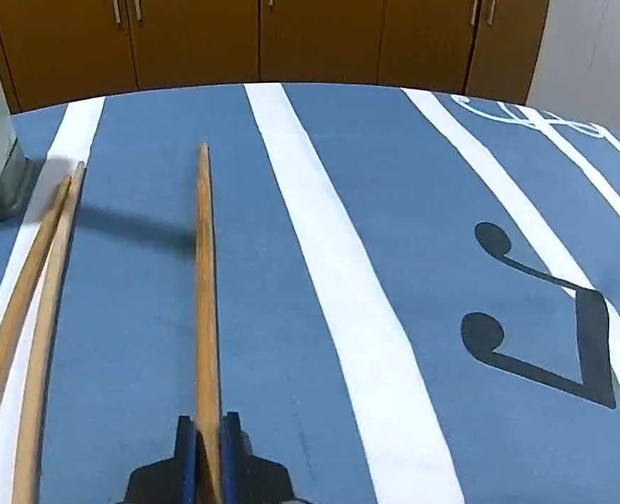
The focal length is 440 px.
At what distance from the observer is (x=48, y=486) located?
9.9cm

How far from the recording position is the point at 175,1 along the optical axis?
1.082 metres

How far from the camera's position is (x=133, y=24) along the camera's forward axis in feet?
3.546

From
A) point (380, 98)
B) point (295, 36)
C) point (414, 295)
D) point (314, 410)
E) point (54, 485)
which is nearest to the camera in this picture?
point (54, 485)

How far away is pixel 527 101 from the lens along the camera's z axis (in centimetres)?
171.3

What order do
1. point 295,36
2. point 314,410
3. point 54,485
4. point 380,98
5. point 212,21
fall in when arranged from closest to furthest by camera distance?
1. point 54,485
2. point 314,410
3. point 380,98
4. point 212,21
5. point 295,36

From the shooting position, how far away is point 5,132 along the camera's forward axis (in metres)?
0.185

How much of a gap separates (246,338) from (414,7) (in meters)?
1.502

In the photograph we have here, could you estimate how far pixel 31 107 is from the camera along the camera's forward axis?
111.4 centimetres

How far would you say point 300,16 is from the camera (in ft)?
4.058

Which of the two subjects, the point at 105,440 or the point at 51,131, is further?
the point at 51,131

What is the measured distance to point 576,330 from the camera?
0.586 feet

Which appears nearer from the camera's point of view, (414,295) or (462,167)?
(414,295)

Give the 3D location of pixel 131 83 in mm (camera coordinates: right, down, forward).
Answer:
(-514, -538, 1206)

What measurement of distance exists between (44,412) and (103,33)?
1272 millimetres

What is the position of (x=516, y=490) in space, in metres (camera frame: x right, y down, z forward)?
(0.075, 0.074, 0.120)

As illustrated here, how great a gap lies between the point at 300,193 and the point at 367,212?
1.36 inches

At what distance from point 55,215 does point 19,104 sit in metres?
1.259

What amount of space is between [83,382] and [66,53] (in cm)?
128.3

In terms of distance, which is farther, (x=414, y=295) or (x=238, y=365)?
(x=414, y=295)

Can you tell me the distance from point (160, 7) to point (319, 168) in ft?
3.760

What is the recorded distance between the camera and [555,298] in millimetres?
192

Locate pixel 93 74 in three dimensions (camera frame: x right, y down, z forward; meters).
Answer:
(-0.610, -0.564, 1.135)
